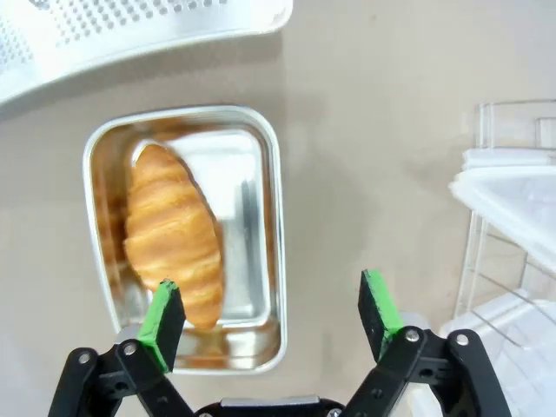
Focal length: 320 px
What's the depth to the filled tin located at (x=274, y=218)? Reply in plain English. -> Looking through the camera, the filled tin located at (x=274, y=218) is about 9.7 inches away.
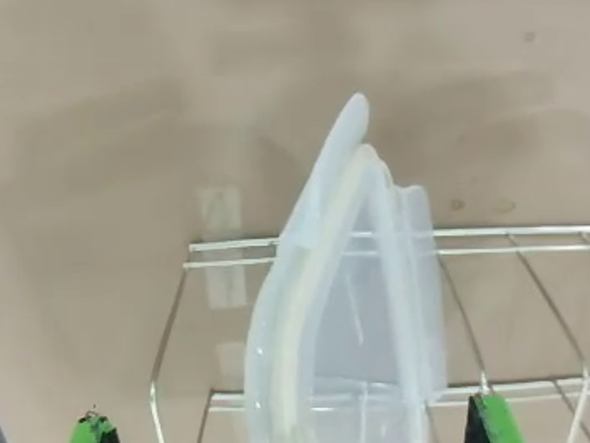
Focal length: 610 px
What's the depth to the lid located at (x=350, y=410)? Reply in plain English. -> Looking through the camera, the lid located at (x=350, y=410) is about 11.9 inches away.
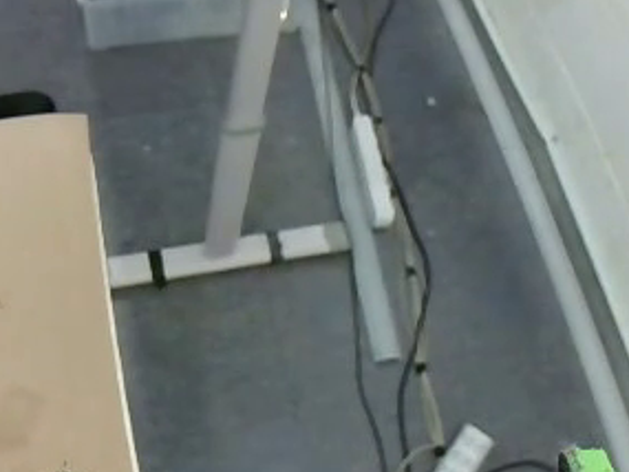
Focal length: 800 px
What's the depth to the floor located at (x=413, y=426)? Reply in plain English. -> Looking through the camera, the floor located at (x=413, y=426) is about 60.1 inches away.
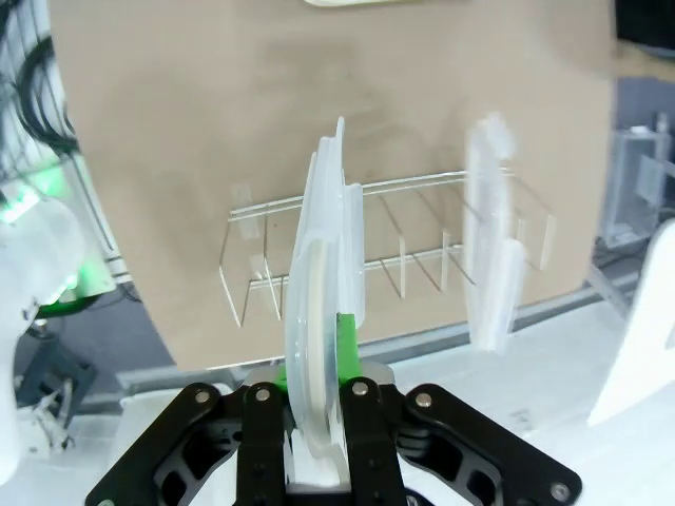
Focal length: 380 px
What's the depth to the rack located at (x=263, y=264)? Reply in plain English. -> Looking through the camera, the rack located at (x=263, y=264) is about 16.4 inches away.
